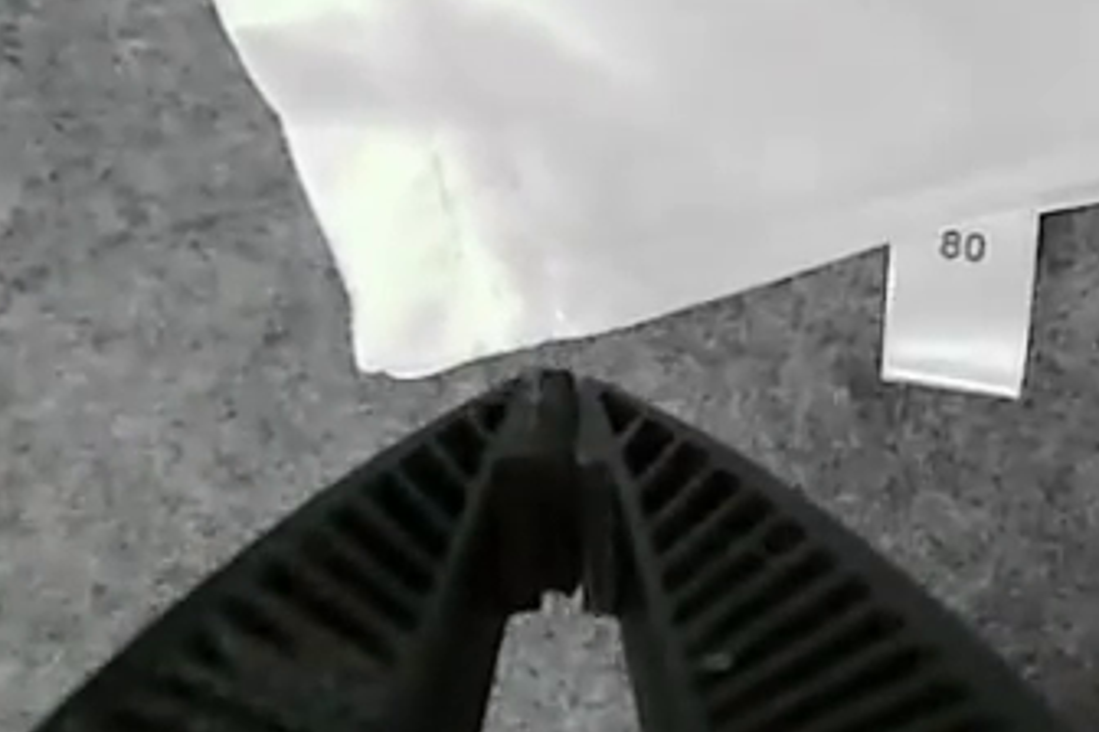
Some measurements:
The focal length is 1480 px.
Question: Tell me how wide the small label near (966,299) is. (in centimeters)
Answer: around 1.5 centimeters

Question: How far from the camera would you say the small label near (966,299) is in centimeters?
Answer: around 15.7 centimeters

